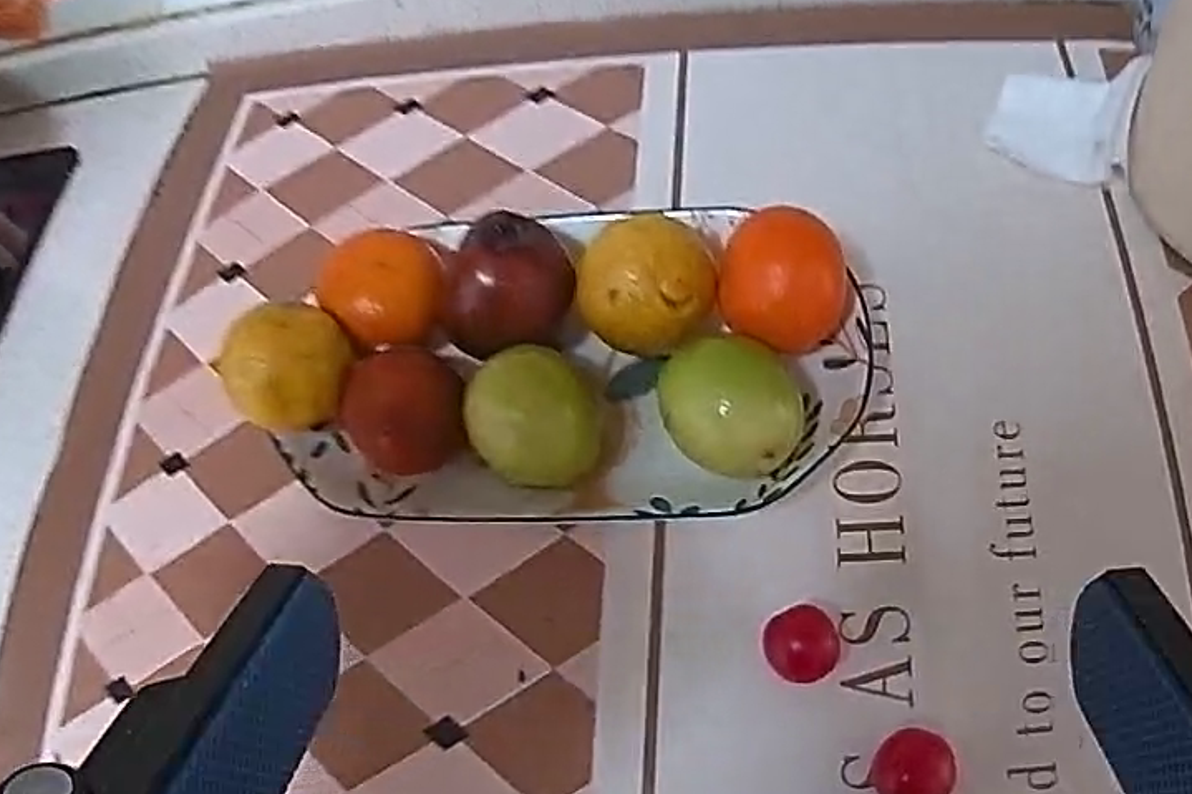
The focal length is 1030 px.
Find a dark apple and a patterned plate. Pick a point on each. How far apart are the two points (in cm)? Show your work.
Dark apple: at (509, 290), depth ≈ 42.9 cm
Patterned plate: at (647, 478), depth ≈ 42.7 cm
Difference in the image plane ≈ 9.8 cm
Depth difference = 42.9 - 42.7 = 0.2 cm
Straight-line distance = sqrt(difference in the image plane^2 + depth difference^2) = sqrt(9.8^2 + 0.2^2) = 9.8 cm
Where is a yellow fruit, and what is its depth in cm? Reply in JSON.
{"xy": [279, 365], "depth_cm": 40.1}
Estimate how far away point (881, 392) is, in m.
0.45
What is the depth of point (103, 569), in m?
0.43
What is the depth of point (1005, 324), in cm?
46.7
